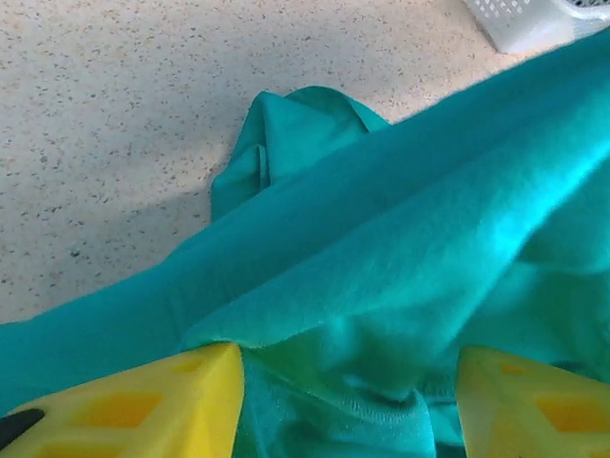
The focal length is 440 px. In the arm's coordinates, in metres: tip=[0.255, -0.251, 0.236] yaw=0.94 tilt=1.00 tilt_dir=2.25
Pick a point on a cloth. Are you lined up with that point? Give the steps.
Cloth: at (397, 259)
Spot straight below the gripper: (220, 410)
Offset right in the image: about -0.004 m
Offset up in the image: about 0.013 m
Image right, in the arm's axes = (cos(yaw), sin(yaw)) = (cos(0.94), sin(0.94)) = (0.590, 0.808)
Image up, in the arm's axes = (-sin(yaw), cos(yaw)) = (-0.808, 0.590)
Move = offset right * image right + offset up * image up = -0.004 * (0.590, 0.808) + 0.013 * (-0.808, 0.590) = (-0.013, 0.004) m
New position = tip + move = (0.255, -0.251) + (-0.013, 0.004) = (0.242, -0.247) m
Length of the move = sqrt((-0.013)^2 + 0.004^2) = 0.014 m
Lined up (within 0.02 m)? 0.014 < 0.02, so yes
